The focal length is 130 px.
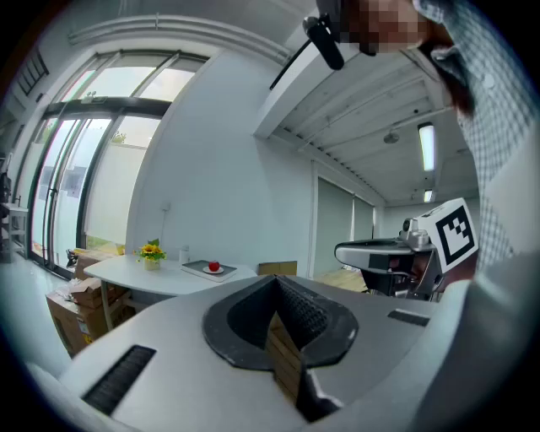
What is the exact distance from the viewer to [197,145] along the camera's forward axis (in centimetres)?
121.2

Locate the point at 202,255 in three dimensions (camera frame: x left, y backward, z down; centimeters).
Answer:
(71.4, -117.1, 41.9)

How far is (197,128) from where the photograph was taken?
120.5 cm

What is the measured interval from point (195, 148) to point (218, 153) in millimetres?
277

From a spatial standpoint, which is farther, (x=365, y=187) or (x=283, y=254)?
(x=365, y=187)

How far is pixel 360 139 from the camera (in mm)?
1576

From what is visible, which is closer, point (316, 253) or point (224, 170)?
point (224, 170)

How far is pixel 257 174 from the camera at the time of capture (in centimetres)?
153.9

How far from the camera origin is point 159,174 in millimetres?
1014

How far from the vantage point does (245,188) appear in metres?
1.454

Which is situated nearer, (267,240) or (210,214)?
(210,214)

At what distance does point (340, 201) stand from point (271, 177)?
71.66 inches

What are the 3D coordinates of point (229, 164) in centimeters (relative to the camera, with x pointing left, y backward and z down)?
(49.7, -137.6, -57.2)

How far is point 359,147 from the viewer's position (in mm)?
1736

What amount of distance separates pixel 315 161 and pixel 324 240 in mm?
1429

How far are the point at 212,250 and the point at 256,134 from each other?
1550 millimetres

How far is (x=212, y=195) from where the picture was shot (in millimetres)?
1270

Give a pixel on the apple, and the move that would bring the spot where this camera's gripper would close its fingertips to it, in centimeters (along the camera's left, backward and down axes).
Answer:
[214, 267], offset (43.0, -74.1, 34.3)
